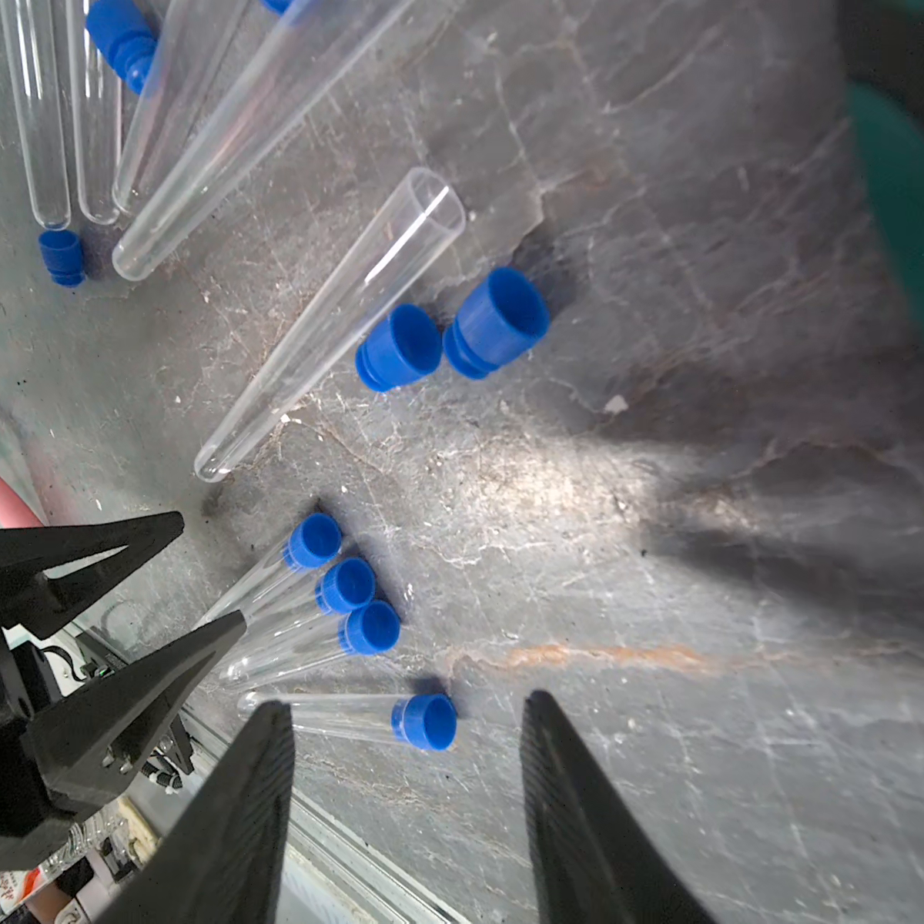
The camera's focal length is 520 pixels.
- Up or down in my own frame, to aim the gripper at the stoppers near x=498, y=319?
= up
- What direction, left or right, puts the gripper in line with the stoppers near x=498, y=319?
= right
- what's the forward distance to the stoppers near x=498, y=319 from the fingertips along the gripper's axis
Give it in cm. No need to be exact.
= 3
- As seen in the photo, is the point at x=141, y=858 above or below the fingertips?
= below
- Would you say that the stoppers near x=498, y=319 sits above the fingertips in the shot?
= yes
